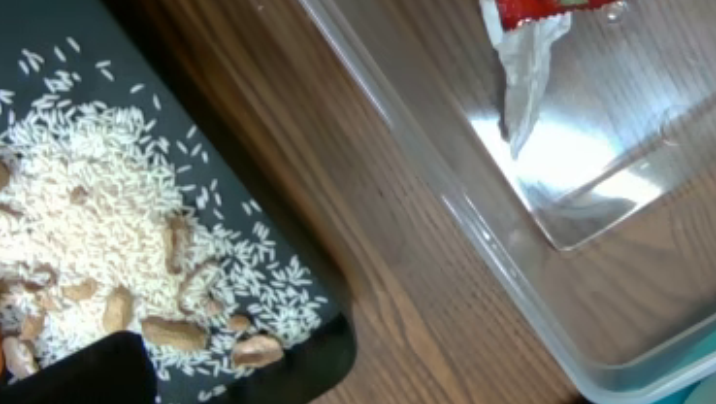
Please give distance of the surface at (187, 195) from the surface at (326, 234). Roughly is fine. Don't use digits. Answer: six centimetres
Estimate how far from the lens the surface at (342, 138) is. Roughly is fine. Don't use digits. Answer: twenty-eight centimetres
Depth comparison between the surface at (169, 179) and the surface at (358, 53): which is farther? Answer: the surface at (169, 179)
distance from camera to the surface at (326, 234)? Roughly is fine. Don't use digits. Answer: thirty centimetres
